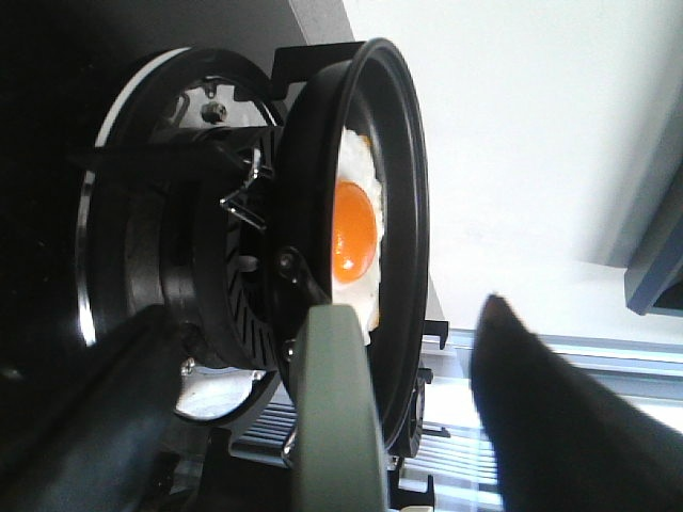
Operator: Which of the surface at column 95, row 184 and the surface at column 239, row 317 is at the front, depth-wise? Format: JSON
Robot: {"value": "surface at column 95, row 184"}
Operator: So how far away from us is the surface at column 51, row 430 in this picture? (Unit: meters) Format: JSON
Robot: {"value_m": 0.068}
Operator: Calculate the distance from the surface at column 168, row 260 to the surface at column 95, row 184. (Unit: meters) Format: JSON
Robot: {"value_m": 0.039}
